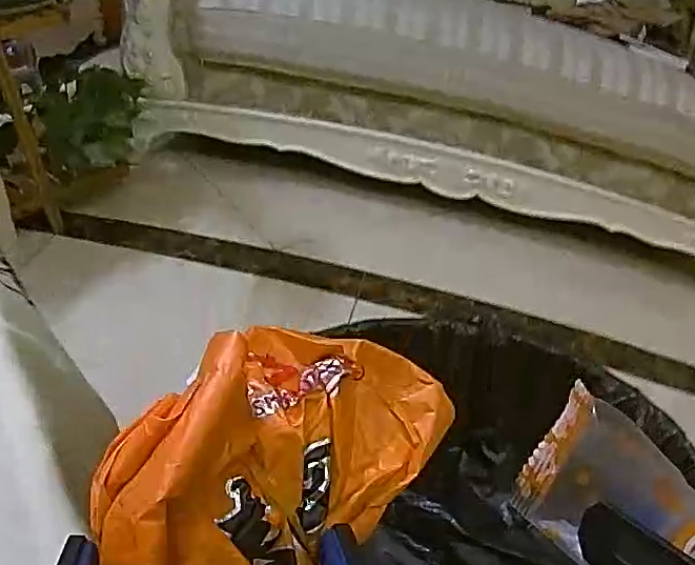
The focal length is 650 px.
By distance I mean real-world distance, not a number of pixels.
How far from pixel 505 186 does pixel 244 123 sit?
0.632 meters

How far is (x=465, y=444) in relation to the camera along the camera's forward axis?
36.8cm

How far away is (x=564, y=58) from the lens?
4.266ft

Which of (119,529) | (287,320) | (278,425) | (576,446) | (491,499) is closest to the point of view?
(119,529)

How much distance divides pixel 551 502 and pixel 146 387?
0.920 meters

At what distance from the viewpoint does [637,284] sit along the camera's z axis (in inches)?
58.41

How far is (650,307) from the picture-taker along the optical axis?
4.649 ft

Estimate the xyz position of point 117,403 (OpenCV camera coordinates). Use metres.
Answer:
(-0.366, 0.190, 0.970)

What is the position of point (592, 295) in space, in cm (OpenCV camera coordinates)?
(56.5, 1.1, 141.0)

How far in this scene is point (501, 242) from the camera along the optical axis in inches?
59.57

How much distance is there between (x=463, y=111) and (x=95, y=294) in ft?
2.899

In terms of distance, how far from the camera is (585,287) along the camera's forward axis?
1.428 m

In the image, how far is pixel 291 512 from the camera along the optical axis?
0.115 m

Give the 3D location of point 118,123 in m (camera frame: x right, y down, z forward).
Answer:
(-0.475, -0.355, 1.303)

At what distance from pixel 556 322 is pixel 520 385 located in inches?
40.19

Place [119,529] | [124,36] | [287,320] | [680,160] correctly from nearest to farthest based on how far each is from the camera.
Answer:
1. [119,529]
2. [287,320]
3. [680,160]
4. [124,36]

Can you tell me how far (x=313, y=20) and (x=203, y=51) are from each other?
281 mm

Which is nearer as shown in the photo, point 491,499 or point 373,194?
point 491,499

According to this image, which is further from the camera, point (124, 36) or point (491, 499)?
point (124, 36)

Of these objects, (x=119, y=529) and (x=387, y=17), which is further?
(x=387, y=17)

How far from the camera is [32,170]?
49.19 inches

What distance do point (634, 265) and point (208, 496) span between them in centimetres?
163.3

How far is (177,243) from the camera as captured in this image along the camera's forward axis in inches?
52.81
